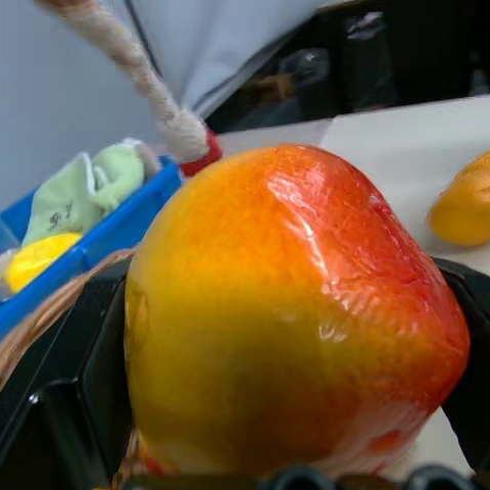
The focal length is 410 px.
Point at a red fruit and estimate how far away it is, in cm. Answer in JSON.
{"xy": [287, 307], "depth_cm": 5.9}
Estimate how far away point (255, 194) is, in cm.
6.8
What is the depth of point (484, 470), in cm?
6.7
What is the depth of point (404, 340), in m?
0.060
